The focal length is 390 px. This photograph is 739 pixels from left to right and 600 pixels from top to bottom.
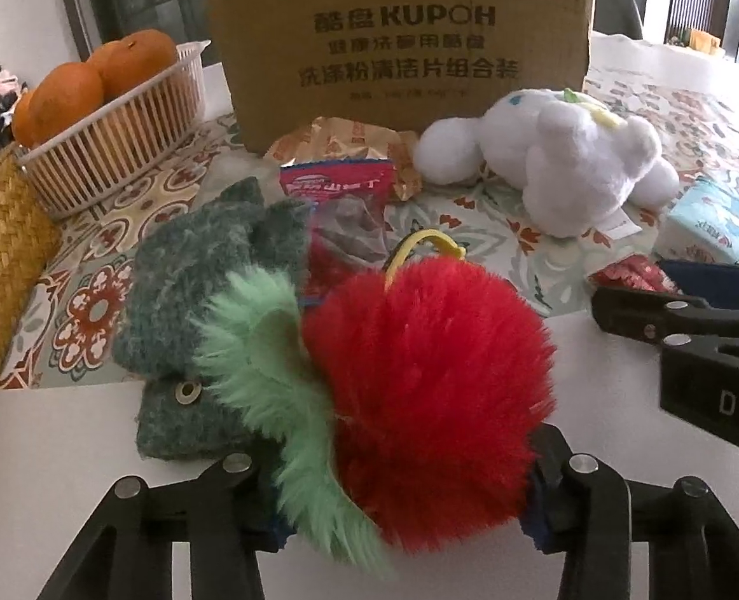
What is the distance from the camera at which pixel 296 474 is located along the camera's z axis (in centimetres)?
7.5

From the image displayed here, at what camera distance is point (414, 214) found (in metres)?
0.198

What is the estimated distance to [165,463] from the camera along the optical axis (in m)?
0.127

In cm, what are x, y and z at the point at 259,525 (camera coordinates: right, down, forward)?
(-2.3, 4.5, 6.7)

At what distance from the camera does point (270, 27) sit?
18.4 centimetres

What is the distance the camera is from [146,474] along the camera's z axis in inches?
4.91

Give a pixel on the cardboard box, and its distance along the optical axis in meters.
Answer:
(402, 31), 0.183 meters

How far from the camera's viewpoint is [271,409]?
8.8 cm

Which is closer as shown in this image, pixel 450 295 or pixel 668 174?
pixel 450 295

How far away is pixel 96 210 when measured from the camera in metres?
0.267

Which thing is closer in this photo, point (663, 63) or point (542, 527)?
point (542, 527)

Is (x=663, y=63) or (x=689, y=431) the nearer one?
(x=689, y=431)

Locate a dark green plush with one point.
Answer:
(205, 317)

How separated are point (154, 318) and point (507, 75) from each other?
0.222 meters

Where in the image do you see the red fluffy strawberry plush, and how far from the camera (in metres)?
(434, 387), 0.077 metres

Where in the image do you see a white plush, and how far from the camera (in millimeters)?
[567, 158], 128 millimeters

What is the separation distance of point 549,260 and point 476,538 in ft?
0.406

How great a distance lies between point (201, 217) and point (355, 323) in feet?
0.342

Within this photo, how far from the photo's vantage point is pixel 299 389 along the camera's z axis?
8.6cm

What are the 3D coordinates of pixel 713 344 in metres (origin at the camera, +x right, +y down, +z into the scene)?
(0.075, 0.011, 0.061)

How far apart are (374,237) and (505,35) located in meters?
0.144
